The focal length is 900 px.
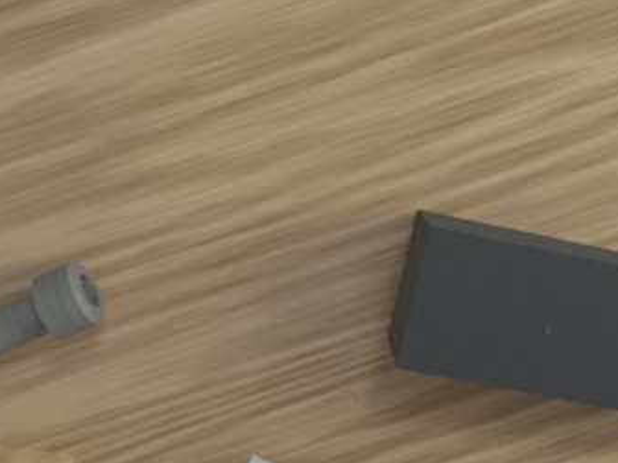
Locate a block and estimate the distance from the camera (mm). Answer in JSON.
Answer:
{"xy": [591, 325], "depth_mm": 193}

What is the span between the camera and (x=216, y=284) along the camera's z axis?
0.697 feet

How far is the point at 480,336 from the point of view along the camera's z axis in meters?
0.194

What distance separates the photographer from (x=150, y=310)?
0.213m

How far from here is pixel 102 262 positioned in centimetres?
21.1

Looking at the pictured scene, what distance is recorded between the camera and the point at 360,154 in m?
0.207

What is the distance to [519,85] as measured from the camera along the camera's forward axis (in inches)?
8.04
